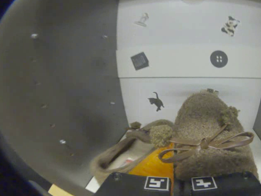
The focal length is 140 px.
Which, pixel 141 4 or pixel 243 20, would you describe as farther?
pixel 141 4

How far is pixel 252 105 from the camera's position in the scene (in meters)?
0.22

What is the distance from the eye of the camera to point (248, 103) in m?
0.23

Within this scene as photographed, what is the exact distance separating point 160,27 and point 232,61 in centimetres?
18.0

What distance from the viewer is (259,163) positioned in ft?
0.47

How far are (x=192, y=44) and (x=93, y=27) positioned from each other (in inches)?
8.08

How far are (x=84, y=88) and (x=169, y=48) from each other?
19.2 cm

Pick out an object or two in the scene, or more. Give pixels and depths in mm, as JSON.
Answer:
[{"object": "small grey figure sticker", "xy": [142, 20], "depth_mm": 262}, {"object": "round black button-shaped sticker", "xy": [219, 59], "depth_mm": 222}, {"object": "black-and-white spotted sticker", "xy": [230, 26], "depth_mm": 187}, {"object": "black square sticker", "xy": [139, 60], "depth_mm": 296}, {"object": "black cat-shaped sticker", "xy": [156, 102], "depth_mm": 317}]

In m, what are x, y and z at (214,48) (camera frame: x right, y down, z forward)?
(0.162, -0.118, 0.219)

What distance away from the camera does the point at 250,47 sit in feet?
0.59

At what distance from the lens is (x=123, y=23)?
282 millimetres

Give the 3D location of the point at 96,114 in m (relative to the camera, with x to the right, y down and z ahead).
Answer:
(-0.067, 0.036, 0.259)

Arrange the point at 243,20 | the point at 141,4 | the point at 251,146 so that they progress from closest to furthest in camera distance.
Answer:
the point at 243,20 → the point at 251,146 → the point at 141,4

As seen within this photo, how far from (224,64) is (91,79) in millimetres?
265

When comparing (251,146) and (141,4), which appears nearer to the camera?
(251,146)

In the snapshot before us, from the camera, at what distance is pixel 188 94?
0.913ft

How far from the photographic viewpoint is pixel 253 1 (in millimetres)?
129

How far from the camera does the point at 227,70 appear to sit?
222 mm
